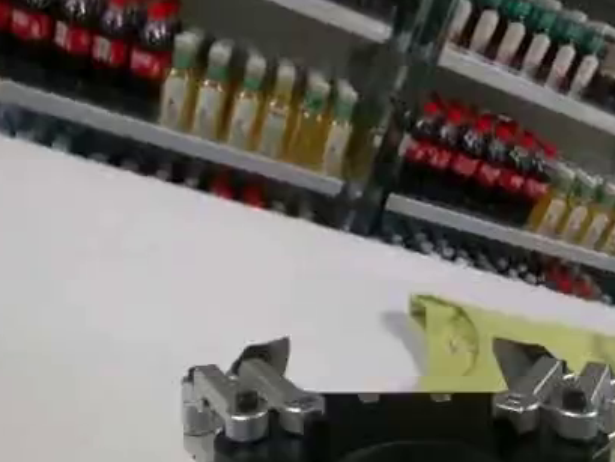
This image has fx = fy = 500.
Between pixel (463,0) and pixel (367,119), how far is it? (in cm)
35.1
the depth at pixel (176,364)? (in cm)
34.9
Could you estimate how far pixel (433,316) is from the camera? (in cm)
49.0
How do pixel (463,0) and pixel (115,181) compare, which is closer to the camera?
pixel (115,181)
